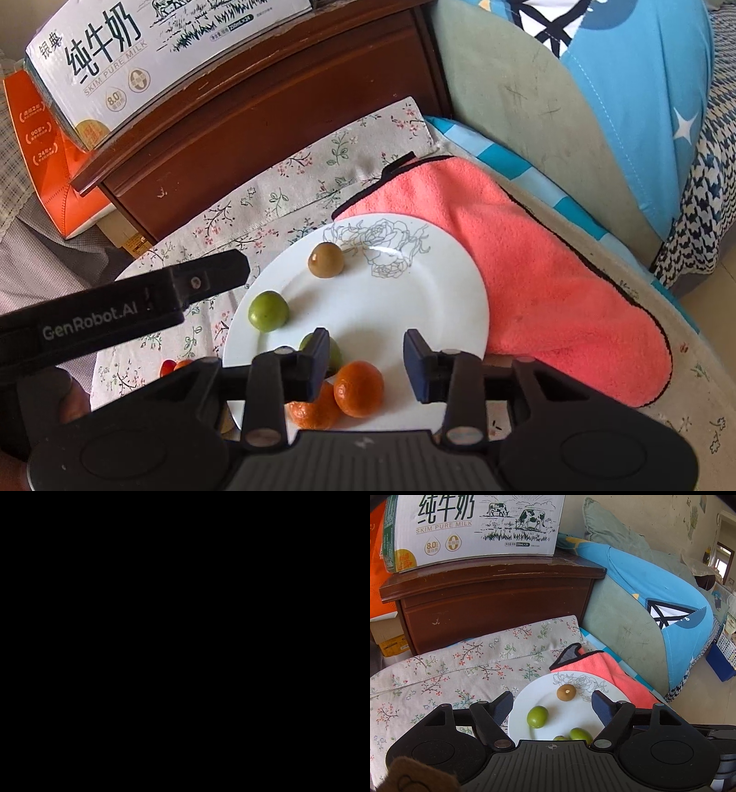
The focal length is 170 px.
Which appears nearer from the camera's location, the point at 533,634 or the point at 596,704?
the point at 596,704

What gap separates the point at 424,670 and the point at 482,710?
244 millimetres

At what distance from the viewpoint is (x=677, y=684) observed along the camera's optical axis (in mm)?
308

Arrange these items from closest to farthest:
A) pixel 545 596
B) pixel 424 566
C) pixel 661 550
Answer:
1. pixel 424 566
2. pixel 545 596
3. pixel 661 550

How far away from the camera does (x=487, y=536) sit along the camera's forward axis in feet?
0.82

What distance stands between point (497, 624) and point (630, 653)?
31.5cm

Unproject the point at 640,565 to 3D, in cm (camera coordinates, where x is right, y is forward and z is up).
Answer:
(19.4, 30.9, 19.4)

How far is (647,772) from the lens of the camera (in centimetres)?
3.8

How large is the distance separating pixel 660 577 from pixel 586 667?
246mm

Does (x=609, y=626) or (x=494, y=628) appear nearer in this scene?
(x=494, y=628)

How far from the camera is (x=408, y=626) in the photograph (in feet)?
0.74

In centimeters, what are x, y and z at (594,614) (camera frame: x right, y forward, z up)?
(11.4, 46.4, 10.9)

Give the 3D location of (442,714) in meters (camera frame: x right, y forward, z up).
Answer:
(-0.064, 0.078, -0.035)

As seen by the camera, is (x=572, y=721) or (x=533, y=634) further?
(x=533, y=634)

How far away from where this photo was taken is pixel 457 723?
0.08 m

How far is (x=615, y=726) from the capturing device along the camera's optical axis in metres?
0.07

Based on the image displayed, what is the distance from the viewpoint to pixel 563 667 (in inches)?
12.14

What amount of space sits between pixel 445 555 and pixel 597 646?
402 millimetres

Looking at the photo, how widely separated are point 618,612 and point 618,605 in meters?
0.02

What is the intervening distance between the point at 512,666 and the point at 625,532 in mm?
851

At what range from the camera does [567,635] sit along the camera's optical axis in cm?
41.8

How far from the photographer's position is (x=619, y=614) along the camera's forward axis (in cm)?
39.1

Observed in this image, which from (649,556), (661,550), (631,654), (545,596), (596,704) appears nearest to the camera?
(596,704)
